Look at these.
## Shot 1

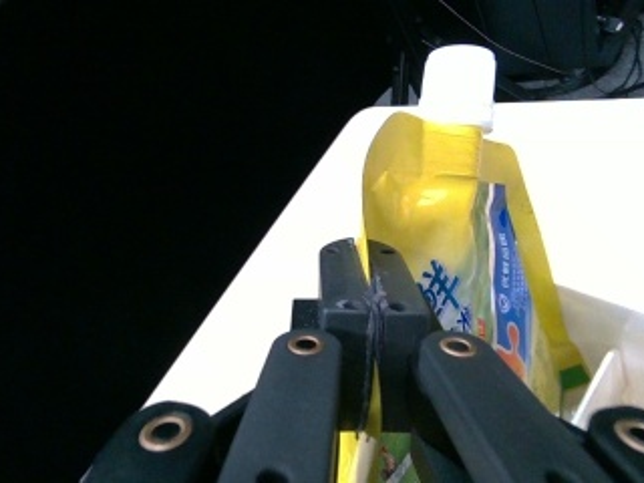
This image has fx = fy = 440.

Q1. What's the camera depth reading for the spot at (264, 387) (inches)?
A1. 2.4 inches

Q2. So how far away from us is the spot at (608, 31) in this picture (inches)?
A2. 46.4 inches

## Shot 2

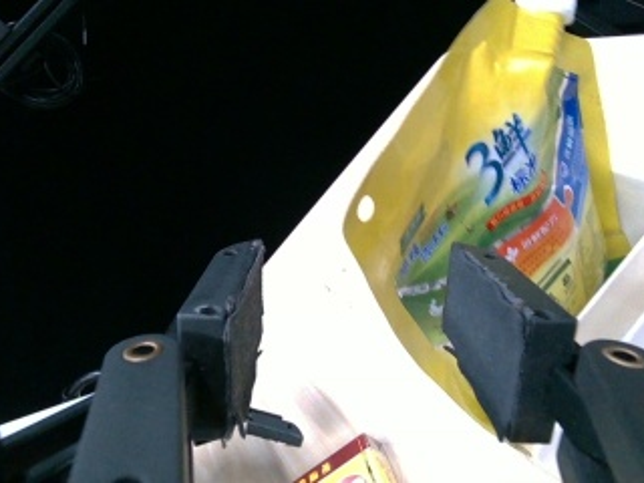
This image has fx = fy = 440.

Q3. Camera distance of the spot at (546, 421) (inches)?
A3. 3.0 inches

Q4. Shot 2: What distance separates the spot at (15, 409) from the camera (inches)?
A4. 39.0 inches

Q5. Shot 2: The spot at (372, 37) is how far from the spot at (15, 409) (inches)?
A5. 49.3 inches

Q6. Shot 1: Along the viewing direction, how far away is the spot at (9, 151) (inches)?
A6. 29.7 inches

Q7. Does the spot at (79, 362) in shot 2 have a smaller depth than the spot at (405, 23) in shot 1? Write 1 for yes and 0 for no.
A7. 1

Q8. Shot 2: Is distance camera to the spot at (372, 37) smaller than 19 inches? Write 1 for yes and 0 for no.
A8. 0

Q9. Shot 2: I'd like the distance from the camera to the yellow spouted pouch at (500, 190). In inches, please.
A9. 6.8 inches

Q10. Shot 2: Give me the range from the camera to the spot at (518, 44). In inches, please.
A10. 6.2 inches

